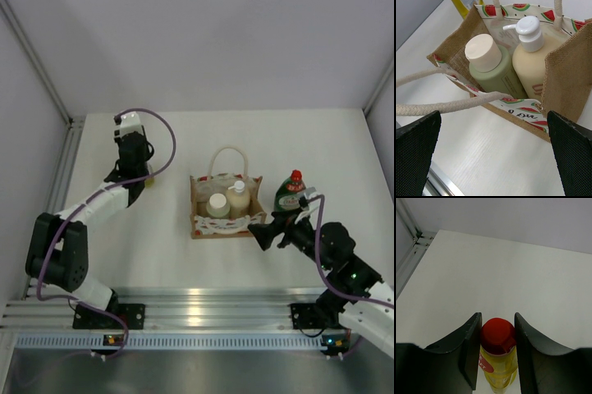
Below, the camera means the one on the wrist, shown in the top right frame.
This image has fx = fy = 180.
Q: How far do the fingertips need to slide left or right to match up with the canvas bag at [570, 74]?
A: It comes to 10.6 cm right.
